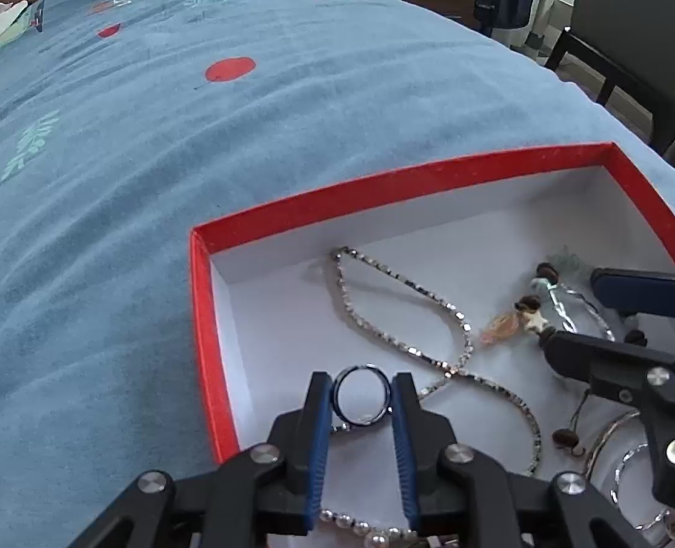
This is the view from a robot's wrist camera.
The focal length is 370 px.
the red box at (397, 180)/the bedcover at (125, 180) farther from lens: bedcover
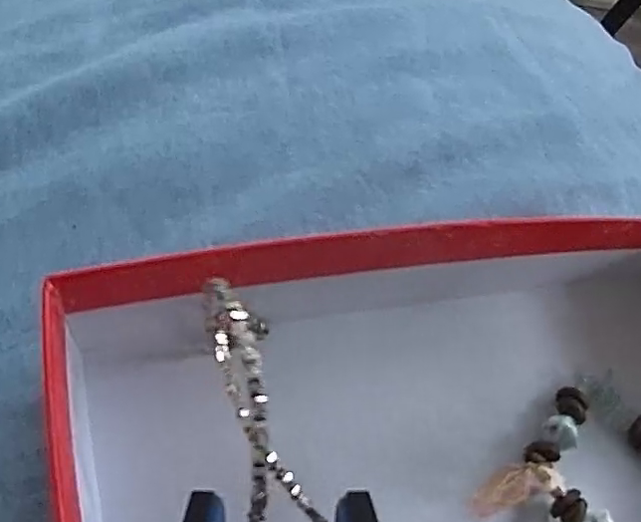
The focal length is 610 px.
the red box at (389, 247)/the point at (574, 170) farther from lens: point at (574, 170)
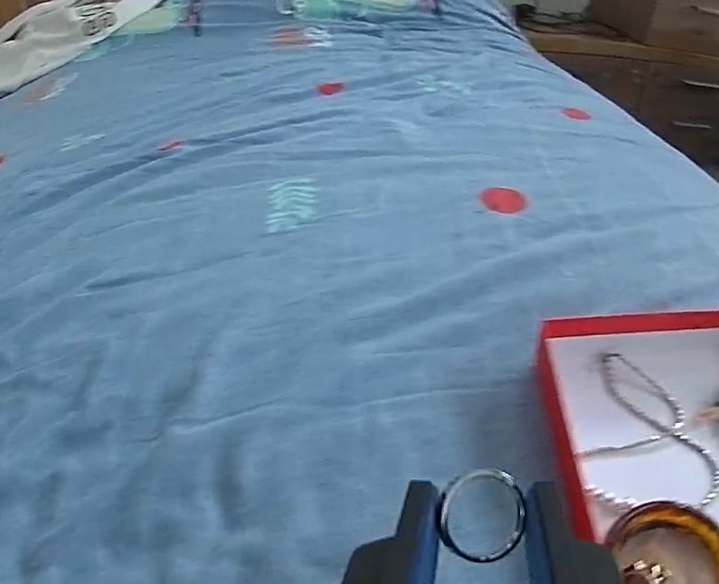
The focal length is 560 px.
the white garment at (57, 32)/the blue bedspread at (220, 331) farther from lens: white garment
